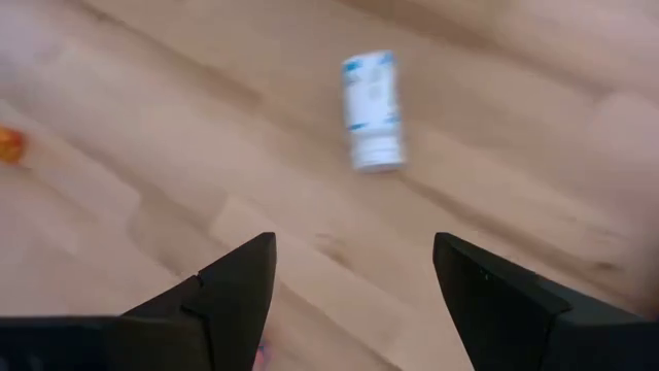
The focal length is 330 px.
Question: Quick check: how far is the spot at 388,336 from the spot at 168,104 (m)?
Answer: about 0.296 m

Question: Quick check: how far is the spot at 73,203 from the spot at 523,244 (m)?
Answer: about 0.423 m

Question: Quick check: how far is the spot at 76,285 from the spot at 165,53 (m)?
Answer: about 0.250 m

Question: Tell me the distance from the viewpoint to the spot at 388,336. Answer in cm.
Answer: about 27.1 cm

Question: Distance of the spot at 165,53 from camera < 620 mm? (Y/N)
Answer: Y

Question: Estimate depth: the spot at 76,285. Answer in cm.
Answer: about 33.0 cm

